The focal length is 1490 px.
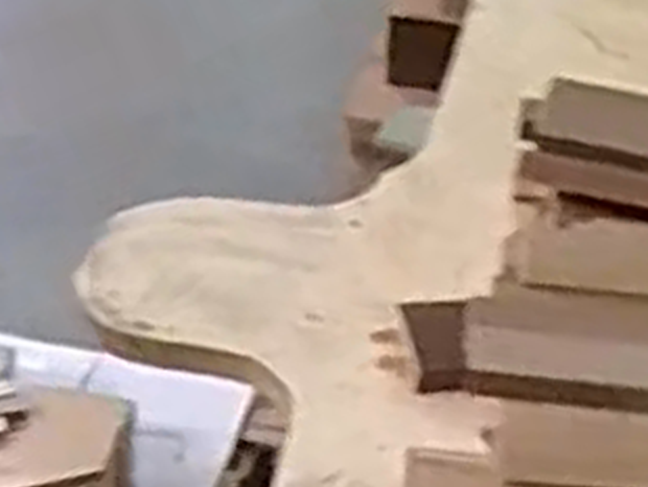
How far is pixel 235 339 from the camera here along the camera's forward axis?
0.772 m

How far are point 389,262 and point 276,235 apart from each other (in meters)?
0.068

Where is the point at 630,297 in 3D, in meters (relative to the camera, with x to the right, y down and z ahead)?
(0.137, 0.024, 0.656)

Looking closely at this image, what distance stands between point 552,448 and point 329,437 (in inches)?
5.48

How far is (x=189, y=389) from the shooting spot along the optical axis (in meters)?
2.176

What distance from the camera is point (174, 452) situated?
7.248 ft

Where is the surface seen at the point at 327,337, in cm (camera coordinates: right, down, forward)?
(0.2, 4.9, 77.1)

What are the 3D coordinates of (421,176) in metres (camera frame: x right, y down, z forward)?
(0.060, -0.042, 0.922)

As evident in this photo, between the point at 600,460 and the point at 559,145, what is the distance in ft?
0.584

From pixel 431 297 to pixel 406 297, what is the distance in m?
0.018

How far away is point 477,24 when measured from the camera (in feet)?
3.598

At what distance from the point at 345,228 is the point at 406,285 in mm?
66

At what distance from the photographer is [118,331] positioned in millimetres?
786

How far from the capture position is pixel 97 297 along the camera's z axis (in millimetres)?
805

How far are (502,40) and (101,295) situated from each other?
1.341ft

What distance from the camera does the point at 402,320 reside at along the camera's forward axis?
770 millimetres

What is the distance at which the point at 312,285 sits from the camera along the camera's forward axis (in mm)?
812

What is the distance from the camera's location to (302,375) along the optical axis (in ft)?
2.434
